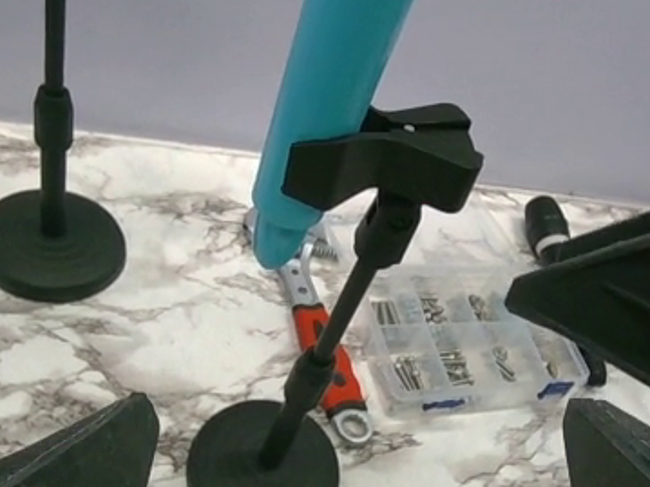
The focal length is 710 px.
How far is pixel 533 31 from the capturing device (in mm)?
706

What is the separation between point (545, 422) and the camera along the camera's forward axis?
0.613 m

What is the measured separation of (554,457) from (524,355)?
0.103 m

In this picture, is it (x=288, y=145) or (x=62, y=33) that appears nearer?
(x=288, y=145)

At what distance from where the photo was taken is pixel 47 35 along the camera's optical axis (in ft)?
1.519

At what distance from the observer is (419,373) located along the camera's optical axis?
60.1 cm

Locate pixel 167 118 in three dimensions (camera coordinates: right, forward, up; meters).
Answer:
(-0.149, 0.714, 0.117)

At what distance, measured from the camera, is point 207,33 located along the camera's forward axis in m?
0.656

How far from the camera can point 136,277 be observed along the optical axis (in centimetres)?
59.6

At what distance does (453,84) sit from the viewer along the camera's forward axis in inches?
28.98

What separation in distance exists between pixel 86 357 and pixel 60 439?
1.437 ft

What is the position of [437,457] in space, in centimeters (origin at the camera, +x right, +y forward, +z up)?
(9.1, 55.6, -17.3)

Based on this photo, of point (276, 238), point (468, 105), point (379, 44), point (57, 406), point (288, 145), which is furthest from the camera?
point (468, 105)

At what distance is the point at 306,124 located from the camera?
0.267 meters

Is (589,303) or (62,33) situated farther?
(62,33)

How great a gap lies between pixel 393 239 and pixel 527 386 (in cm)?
34.6

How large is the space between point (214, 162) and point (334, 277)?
0.172m

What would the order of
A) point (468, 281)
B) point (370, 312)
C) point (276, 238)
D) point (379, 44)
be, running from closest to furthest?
point (379, 44), point (276, 238), point (370, 312), point (468, 281)

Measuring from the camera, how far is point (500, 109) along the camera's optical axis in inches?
30.30

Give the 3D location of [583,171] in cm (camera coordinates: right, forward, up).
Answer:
(31.9, 86.1, 8.9)

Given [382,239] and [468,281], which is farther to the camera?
[468,281]

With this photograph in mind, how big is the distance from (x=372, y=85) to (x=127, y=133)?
0.500 m

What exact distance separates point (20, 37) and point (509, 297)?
1.718 feet
